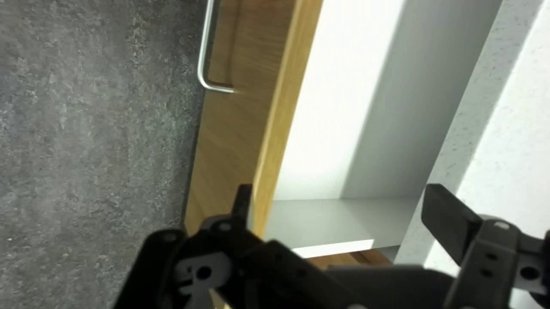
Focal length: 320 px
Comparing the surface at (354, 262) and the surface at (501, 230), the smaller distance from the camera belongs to the surface at (501, 230).
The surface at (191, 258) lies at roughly 110 millimeters from the camera.
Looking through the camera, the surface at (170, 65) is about 967 millimeters away.
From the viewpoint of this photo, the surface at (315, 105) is 353 millimeters away.
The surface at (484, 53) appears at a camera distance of 257 millimeters.
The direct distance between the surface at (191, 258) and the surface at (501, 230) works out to 110 millimeters.
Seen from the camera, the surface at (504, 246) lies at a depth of 97 millimeters.
